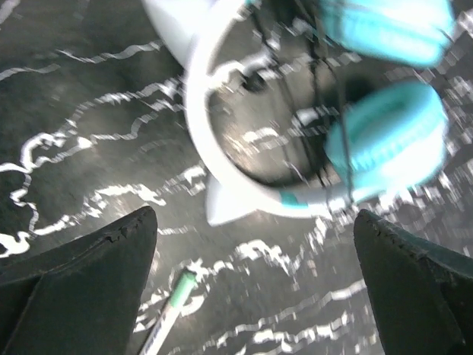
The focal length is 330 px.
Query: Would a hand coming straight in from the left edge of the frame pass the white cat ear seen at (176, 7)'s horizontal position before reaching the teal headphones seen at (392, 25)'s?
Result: yes
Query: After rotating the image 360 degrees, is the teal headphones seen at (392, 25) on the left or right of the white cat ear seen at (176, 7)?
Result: right
